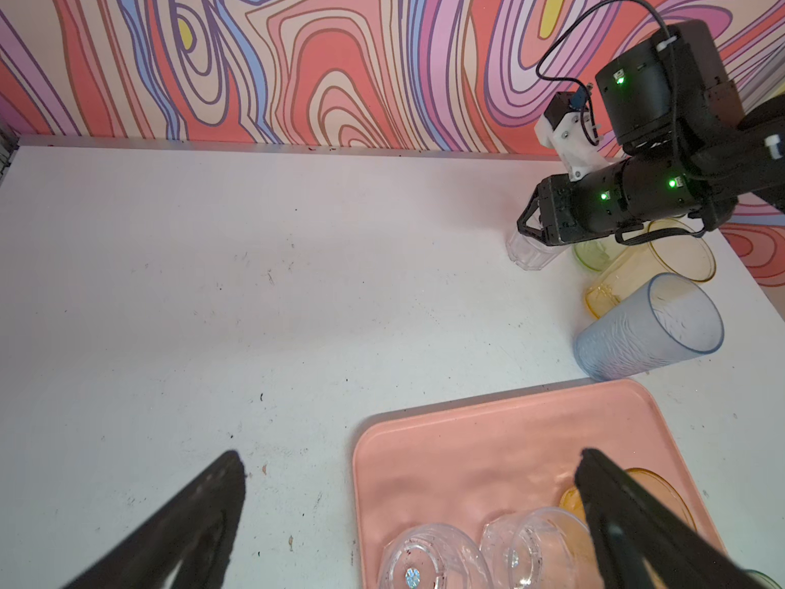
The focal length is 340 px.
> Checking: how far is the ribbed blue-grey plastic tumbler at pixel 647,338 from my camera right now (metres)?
I'd estimate 0.349 m.
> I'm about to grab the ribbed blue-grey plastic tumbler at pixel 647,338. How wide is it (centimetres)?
About 7.8 cm across.
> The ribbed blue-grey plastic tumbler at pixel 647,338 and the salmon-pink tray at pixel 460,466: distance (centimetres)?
roughly 22.7 cm
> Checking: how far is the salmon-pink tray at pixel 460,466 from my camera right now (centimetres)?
Around 36.0 cm.
